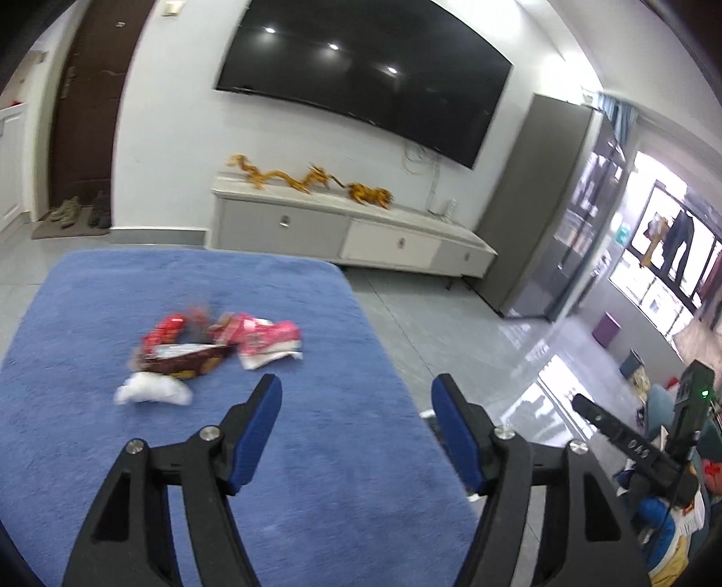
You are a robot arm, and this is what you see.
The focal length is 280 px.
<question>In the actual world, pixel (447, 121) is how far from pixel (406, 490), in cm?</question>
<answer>169.9 centimeters.</answer>
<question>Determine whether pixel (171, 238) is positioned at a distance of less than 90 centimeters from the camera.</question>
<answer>No.</answer>
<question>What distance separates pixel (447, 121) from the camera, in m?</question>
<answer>1.288 meters.</answer>
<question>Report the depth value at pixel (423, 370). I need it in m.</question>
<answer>1.145 meters.</answer>
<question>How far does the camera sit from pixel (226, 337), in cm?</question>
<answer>30.4 centimeters.</answer>
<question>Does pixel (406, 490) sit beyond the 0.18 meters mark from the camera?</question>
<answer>Yes.</answer>
